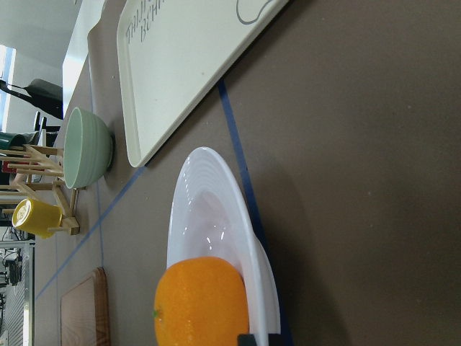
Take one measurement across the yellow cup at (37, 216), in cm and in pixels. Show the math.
True size ≈ 6.6 cm
Edges: (32, 232), (42, 202)
Size in the image = √((42 − 32)² + (232 − 202)²) = 32 px
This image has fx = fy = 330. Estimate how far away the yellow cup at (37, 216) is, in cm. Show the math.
Depth = focal length × true size / size in the image = 330 × 6.6 / 32 = 68.1 cm
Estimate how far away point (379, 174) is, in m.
0.180
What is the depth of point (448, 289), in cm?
15.0
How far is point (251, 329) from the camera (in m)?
0.147
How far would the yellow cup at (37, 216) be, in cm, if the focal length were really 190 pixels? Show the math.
Depth = focal length × true size / size in the image = 190 × 6.6 / 32 = 39.2 cm
